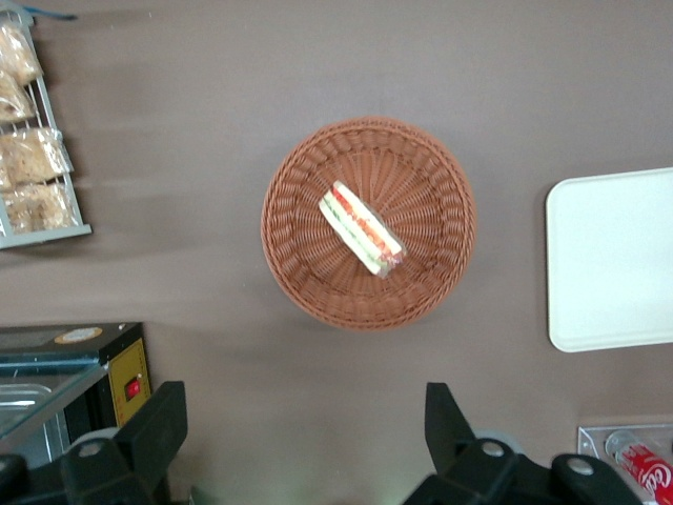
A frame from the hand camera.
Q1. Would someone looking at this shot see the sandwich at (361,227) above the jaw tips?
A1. Yes.

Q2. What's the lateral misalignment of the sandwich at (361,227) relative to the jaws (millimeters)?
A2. Best guess: 42 millimeters to the right.

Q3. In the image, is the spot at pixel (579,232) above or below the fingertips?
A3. In the image, the spot at pixel (579,232) is above the fingertips.

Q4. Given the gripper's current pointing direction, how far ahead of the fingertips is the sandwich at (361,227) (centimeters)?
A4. 36 centimeters forward.

